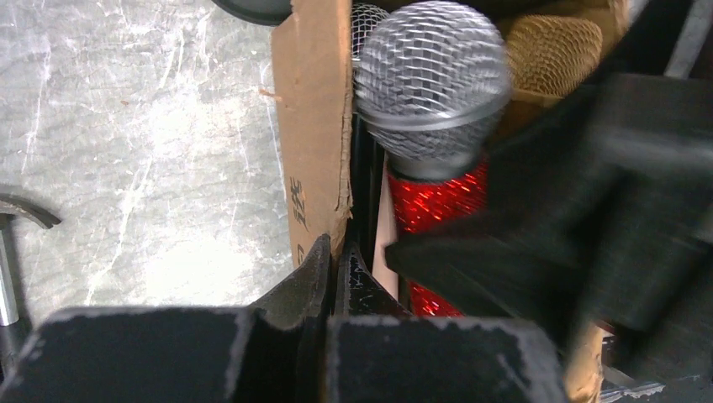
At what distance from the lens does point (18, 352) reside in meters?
0.24

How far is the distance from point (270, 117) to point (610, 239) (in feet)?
0.76

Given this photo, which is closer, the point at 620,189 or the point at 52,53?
the point at 620,189

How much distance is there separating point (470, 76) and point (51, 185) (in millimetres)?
271

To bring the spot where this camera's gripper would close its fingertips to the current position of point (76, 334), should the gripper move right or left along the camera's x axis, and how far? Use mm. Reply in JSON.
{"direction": "left", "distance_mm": 19}

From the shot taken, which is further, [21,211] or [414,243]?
[21,211]

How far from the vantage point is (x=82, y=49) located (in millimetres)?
228

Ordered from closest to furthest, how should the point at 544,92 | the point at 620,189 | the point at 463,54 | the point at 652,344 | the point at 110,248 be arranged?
the point at 620,189, the point at 652,344, the point at 463,54, the point at 544,92, the point at 110,248

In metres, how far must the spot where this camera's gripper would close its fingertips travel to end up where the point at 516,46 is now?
0.12

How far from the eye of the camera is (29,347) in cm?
3.3

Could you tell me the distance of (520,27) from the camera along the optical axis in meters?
0.17

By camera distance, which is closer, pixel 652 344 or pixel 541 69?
pixel 652 344

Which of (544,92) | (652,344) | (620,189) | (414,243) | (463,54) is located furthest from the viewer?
(544,92)

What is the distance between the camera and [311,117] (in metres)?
0.14

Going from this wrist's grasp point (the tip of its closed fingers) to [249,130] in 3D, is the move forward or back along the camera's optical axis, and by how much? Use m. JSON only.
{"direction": "forward", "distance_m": 0.111}

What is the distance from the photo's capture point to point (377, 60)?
0.11 meters

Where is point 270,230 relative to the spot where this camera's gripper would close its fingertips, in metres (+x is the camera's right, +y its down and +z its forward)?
(-0.059, 0.003, 0.128)

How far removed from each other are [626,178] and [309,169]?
4.18 inches

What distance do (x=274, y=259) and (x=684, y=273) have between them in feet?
0.82

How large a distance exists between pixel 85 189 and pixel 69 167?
0.02 meters

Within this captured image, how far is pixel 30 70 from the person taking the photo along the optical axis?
22.4 centimetres

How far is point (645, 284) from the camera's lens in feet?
0.24

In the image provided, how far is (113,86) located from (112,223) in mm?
93

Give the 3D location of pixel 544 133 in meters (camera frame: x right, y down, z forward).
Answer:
(0.064, -0.024, 0.123)

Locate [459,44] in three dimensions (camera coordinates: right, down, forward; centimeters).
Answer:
(3.1, -4.8, 10.8)

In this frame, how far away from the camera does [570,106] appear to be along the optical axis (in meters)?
0.11

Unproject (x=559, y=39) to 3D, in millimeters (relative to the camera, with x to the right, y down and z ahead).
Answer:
(92, -74, 162)
